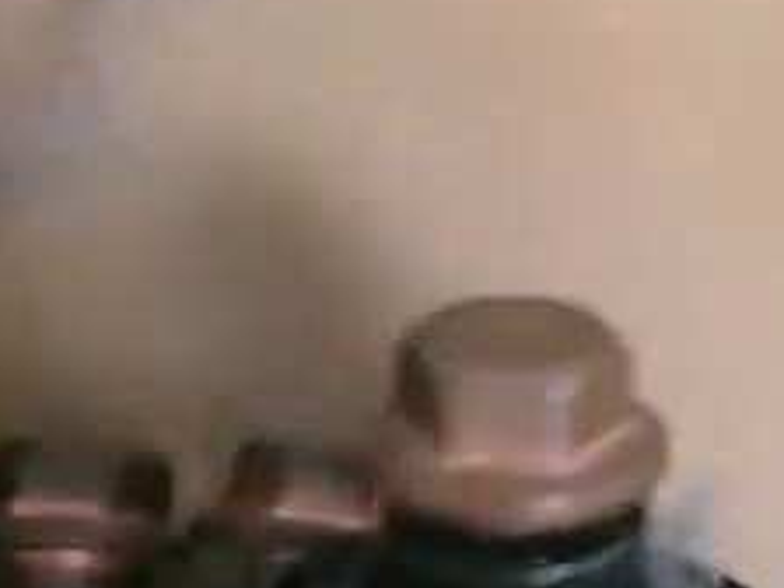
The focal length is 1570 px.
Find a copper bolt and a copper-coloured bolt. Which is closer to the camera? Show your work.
Copper bolt: at (82, 512), depth ≈ 13.9 cm
Copper-coloured bolt: at (519, 432), depth ≈ 10.2 cm
Compare the depths: 10.2 < 13.9
Closer to the camera: copper-coloured bolt
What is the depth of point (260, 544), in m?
0.142
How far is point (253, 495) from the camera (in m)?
0.143
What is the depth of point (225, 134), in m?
0.169
